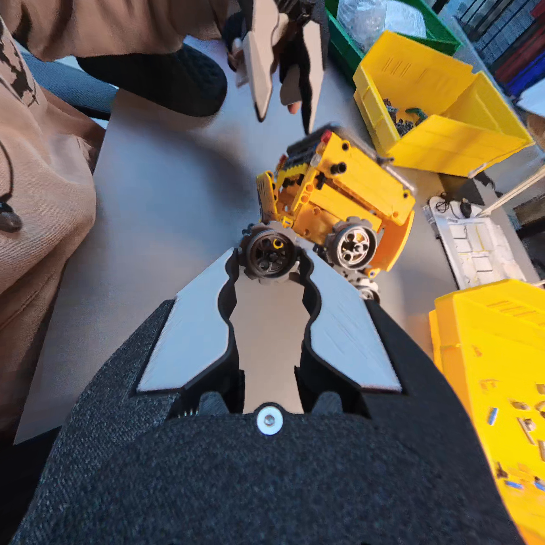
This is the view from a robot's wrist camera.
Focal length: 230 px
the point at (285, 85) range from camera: 265 mm
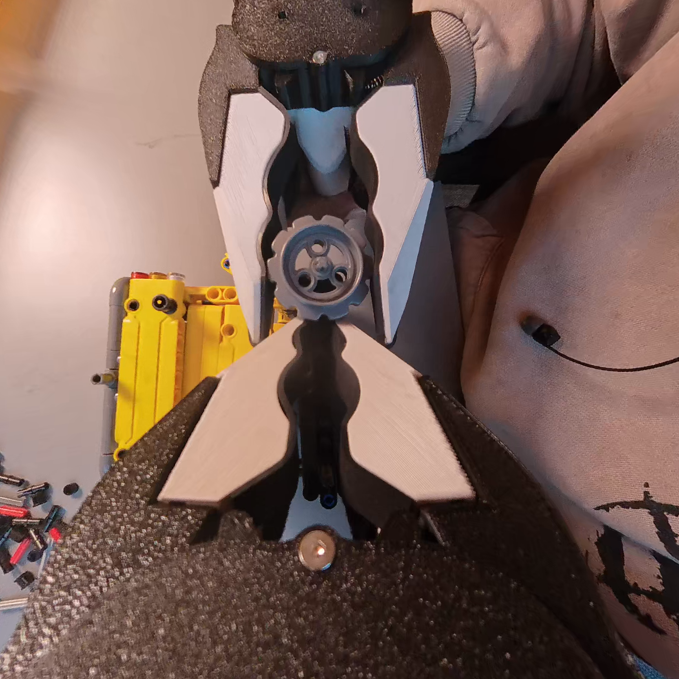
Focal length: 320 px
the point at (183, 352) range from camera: 140 mm
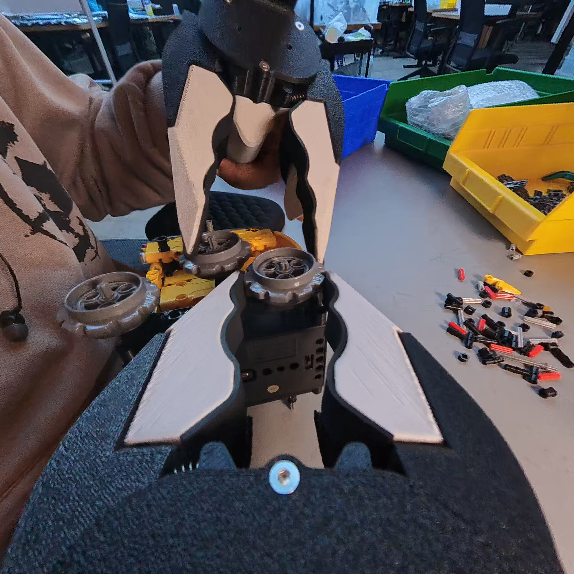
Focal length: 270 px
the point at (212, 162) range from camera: 144 mm
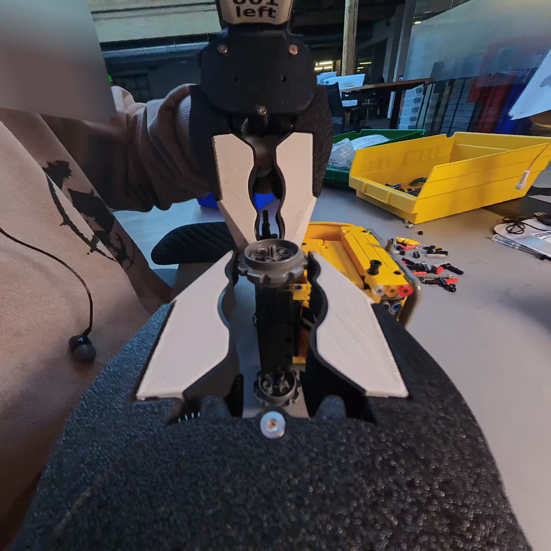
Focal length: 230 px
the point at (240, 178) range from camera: 147 mm
